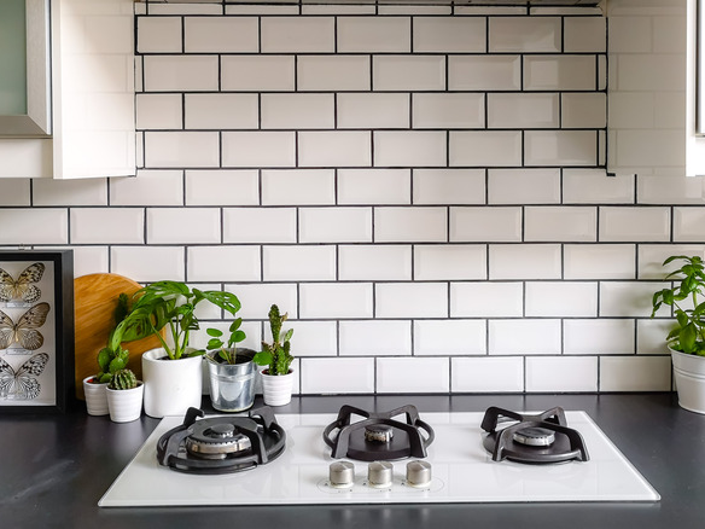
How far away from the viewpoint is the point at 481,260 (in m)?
1.84

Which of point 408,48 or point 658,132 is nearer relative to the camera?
point 658,132

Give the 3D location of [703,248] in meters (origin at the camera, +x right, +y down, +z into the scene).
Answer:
(0.80, -0.04, 1.83)

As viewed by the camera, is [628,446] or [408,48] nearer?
[628,446]

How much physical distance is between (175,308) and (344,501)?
27.0 inches

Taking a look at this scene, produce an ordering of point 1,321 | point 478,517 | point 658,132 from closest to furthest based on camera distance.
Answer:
point 478,517
point 658,132
point 1,321

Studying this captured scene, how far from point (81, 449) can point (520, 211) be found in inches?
41.1

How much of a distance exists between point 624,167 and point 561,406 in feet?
1.75

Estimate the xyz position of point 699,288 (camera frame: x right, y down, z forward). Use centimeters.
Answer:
(78, 5, 181)

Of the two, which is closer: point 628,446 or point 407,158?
point 628,446

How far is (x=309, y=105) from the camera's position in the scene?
181 cm

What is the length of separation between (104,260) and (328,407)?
0.60m

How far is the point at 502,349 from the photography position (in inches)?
73.0

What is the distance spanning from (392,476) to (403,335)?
0.56 metres

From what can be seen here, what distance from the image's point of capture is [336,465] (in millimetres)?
1313

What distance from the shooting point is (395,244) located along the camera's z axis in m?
1.83

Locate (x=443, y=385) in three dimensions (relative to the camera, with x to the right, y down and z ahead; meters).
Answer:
(0.21, 0.28, 1.86)

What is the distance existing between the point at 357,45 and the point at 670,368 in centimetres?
103

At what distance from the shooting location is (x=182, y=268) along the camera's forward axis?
1840 mm

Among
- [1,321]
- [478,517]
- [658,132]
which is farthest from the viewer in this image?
[1,321]

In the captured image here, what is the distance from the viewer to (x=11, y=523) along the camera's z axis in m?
1.19

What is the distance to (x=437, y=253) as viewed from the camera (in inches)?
72.2

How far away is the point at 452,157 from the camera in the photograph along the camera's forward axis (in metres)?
1.82
